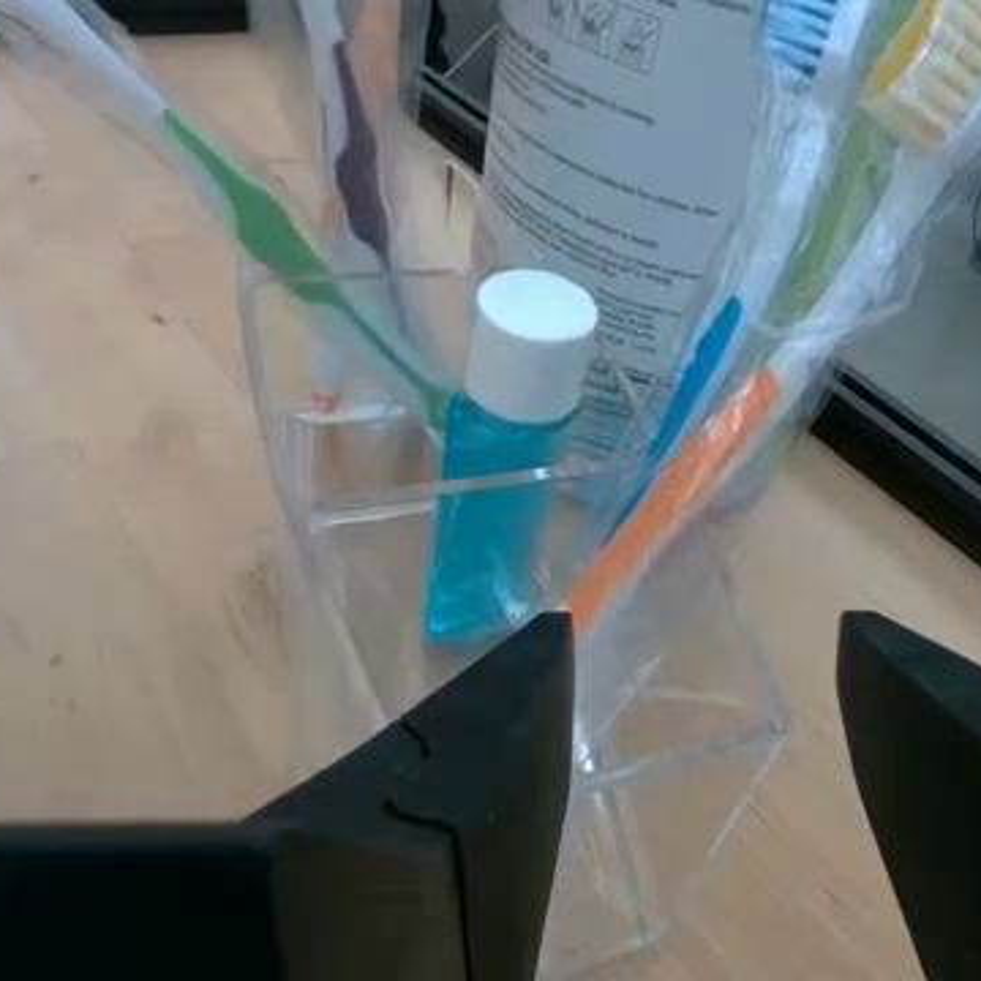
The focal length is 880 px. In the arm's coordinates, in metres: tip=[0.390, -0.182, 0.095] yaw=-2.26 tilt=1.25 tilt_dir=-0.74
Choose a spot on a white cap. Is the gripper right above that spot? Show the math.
White cap: pixel (535, 339)
Going straight down, the gripper lands at: (601, 969)
Offset right in the image ≈ -0.026 m
Offset up in the image ≈ 0.064 m
Image right, in the arm's axes = (cos(yaw), sin(yaw)) = (cos(-2.26), sin(-2.26)) = (-0.636, -0.772)
Image up, in the arm's axes = (-sin(yaw), cos(yaw)) = (0.772, -0.636)
Move = offset right × image right + offset up × image up = -0.026 × (-0.636, -0.772) + 0.064 × (0.772, -0.636) = (0.066, -0.021) m
Goal = tip + move = (0.390, -0.182) + (0.066, -0.021) = (0.456, -0.203) m
Length of the move = √(0.066² + (-0.021)²) = 0.069 m
Lined up (within 0.02 m)? 0.069 ≥ 0.02, so no
